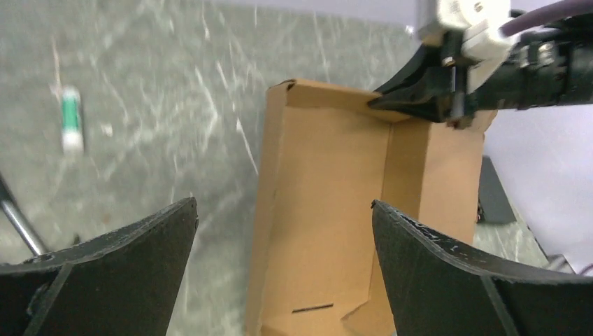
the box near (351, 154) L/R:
Right
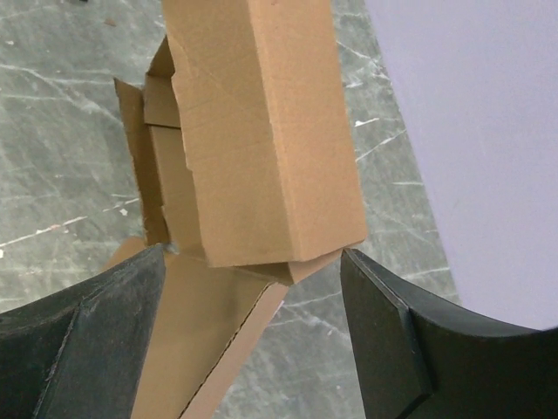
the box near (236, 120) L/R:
Left
